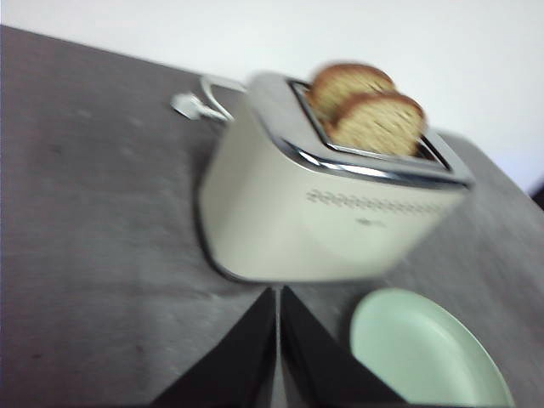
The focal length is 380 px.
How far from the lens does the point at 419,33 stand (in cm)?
84.9

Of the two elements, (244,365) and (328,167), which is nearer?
(244,365)

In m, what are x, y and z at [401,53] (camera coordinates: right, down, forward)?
(0.277, -0.339, 0.873)

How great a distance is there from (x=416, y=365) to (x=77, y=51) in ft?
2.172

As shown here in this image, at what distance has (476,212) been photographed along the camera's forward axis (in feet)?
2.643

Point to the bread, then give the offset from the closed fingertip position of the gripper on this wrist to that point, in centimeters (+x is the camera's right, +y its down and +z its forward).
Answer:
(376, 123), offset (8.9, -10.4, 23.2)

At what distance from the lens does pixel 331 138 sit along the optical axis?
1.132ft

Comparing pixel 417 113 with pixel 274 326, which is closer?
pixel 274 326

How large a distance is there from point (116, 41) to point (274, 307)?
0.678 m

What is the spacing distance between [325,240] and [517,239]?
608 mm

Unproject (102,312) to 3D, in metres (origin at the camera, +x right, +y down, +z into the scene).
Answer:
(-0.152, 0.093, 0.335)

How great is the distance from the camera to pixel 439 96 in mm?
1020

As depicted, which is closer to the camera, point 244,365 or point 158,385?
point 244,365

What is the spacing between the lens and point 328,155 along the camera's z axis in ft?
1.023

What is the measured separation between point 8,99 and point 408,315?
56.1 centimetres

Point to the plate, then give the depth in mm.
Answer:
(425, 353), 459 mm

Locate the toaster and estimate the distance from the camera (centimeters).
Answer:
(323, 213), 34.5 centimeters

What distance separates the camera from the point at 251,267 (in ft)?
1.262

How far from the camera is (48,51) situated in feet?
1.906

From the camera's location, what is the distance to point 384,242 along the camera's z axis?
16.41 inches
